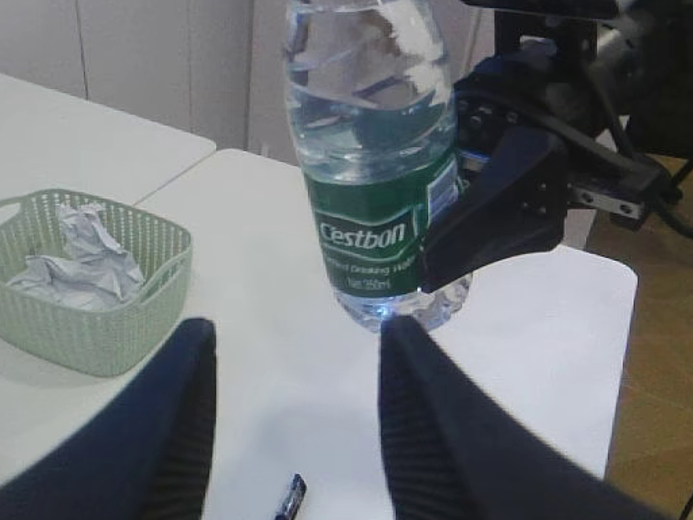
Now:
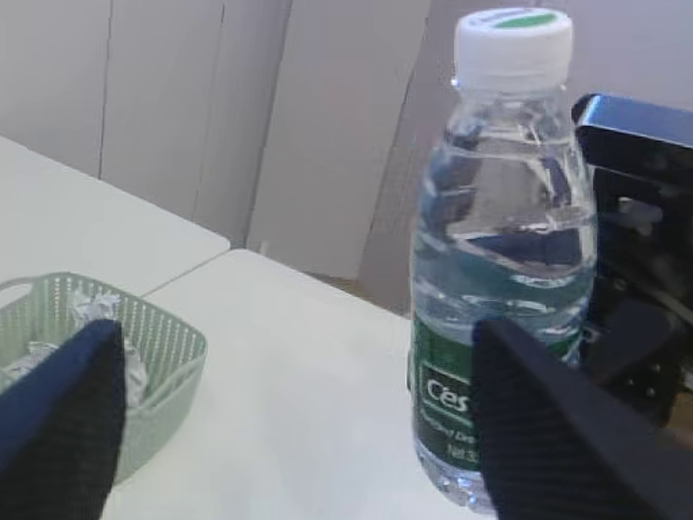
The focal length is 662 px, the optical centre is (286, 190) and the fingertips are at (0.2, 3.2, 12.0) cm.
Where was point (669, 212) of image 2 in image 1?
[561, 44]
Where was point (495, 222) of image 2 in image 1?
[348, 75]
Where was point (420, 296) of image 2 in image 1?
[305, 158]
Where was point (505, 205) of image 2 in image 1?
[355, 58]
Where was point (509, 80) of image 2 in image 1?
out of view
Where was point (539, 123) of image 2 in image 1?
out of view
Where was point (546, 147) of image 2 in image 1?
out of view
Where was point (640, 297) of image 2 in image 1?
[527, 124]
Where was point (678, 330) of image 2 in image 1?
[557, 149]
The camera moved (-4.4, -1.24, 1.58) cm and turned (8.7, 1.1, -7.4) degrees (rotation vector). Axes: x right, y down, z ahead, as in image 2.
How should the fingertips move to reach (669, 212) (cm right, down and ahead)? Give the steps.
In image 1: (561, 44)
Lens distortion: small
Corrected for the turn = (561, 44) rotated by (-8.7, -1.1, 7.4) degrees = (551, 182)
Shift in x = 551 - 669 = -118 px
Pixels from centre = 551 - 286 = 265 px
Depth = (focal length × move right - pixels from centre × move ahead) / shift = (662 × (-4.4) - 265 × 1.58) / (-118) = (-2912.8 - 418.7) / (-118) = -3331.5 / (-118) = 28.2 cm
Right of the camera ≈ 16.1 cm
Down from the camera ≈ 1.0 cm
Offset = (right, down, depth) - fingertips = (16.1, 1.0, 28.2) - (0.2, 3.2, 12.0) = (15.9, -2.2, 16.2) cm
Would closing now pinch that exact spot? no
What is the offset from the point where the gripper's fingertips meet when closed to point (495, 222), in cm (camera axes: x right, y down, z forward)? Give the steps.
In image 1: (348, 75)
Lens distortion: small
Corrected for the turn = (348, 75) rotated by (-8.7, -1.1, 7.4) degrees = (342, 184)
Shift in x = 342 - 495 = -153 px
Pixels from centre = 342 - 286 = 56 px
Depth = (focal length × move right - pixels from centre × move ahead) / shift = (662 × (-4.4) - 56 × 1.58) / (-153) = (-2912.8 - 88.48) / (-153) = -3001.28 / (-153) = 19.6 cm
Right of the camera = (x - centre x) × depth / focal length = (495 - 286) × 19.6 / 662 = 6.2 cm
Down from the camera = (y - centre y) × depth / focal length = (222 - 190) × 19.6 / 662 = 0.9 cm
Offset = (right, down, depth) - fingertips = (6.2, 0.9, 19.6) - (0.2, 3.2, 12.0) = (6.0, -2.3, 7.6) cm
Would closing now pinch that exact spot? no
